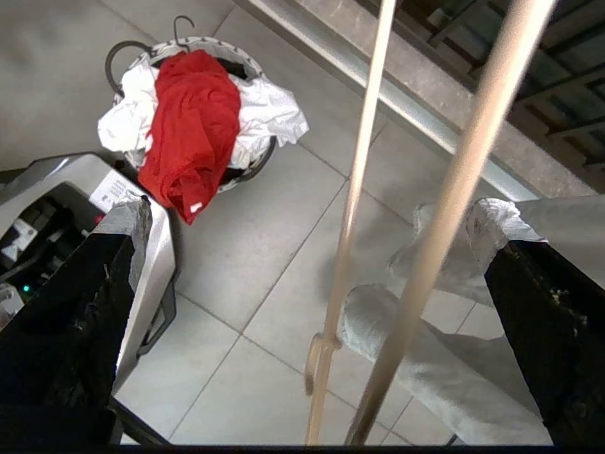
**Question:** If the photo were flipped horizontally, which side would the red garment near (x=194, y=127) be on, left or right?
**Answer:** right

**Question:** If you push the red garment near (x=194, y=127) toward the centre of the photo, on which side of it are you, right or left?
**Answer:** left

